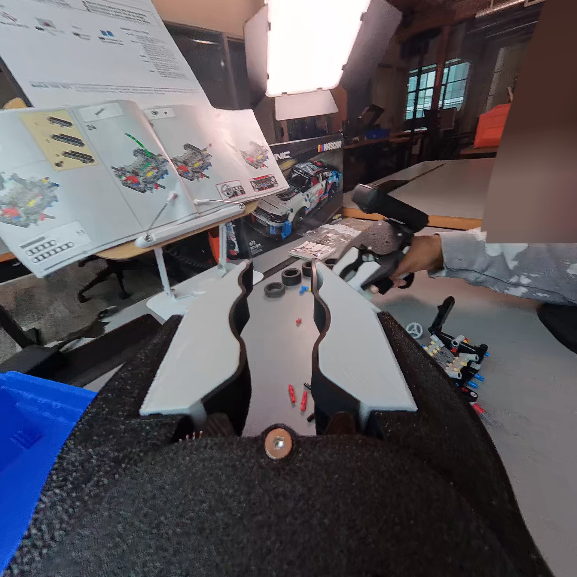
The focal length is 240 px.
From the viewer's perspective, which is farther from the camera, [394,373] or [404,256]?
[404,256]

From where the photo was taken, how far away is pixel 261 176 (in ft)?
1.79

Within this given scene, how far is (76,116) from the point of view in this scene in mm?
339

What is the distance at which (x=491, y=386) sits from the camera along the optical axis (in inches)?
10.84

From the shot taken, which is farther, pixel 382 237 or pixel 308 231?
pixel 308 231

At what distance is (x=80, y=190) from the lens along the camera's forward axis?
1.109ft

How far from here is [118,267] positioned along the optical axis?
6.911 ft

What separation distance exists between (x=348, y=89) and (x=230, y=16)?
438.2cm

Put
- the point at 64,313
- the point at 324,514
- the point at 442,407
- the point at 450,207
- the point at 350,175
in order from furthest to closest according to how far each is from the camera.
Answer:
the point at 350,175
the point at 64,313
the point at 450,207
the point at 442,407
the point at 324,514

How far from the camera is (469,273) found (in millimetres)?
360

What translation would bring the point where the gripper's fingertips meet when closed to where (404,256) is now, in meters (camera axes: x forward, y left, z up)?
(0.178, -0.158, 0.029)

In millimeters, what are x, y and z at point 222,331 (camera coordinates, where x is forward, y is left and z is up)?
(86, 23, -15)

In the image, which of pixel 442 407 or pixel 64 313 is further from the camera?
pixel 64 313

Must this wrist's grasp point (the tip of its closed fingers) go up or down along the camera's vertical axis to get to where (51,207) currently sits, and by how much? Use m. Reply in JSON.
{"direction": "up", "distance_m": 0.094}

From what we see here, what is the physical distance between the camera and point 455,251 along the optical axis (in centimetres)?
35.2

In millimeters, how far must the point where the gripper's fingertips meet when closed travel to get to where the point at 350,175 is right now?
3939

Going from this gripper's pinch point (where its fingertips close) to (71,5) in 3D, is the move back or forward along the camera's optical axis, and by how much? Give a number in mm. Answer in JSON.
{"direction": "forward", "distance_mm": 226}

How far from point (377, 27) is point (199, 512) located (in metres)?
0.76

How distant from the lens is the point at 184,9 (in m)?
3.05

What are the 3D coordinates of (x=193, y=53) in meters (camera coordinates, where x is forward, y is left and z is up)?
(3.509, 1.379, 3.404)

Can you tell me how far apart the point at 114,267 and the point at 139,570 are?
2523 mm

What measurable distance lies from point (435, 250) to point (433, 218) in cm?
40.6

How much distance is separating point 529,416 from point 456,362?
7.7cm

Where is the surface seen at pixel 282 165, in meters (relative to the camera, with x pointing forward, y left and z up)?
(0.626, 0.017, 0.318)

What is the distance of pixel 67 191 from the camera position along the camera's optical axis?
33.0cm

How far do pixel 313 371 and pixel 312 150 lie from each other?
0.72 metres

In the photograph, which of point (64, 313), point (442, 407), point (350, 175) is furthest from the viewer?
point (350, 175)
